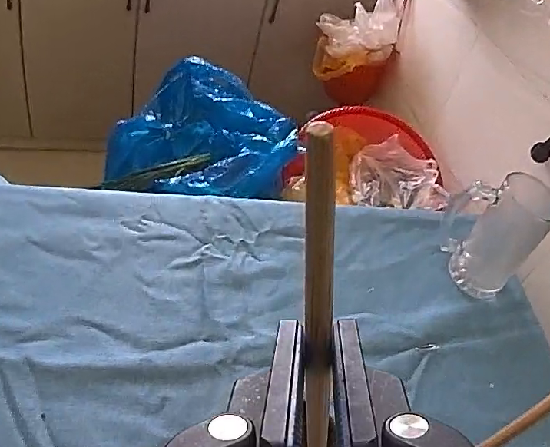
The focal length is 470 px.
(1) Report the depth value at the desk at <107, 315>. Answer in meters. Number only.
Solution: 0.437
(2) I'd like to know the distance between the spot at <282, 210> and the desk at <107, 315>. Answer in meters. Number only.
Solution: 0.250
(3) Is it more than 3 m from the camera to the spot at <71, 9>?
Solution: No
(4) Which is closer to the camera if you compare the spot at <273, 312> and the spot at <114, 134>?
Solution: spot at <273, 312>
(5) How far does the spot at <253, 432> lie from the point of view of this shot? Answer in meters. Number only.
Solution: 0.080
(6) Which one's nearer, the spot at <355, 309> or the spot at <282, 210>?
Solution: spot at <355, 309>
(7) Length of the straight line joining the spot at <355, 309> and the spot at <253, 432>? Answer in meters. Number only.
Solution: 0.440
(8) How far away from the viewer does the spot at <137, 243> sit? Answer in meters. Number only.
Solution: 0.503
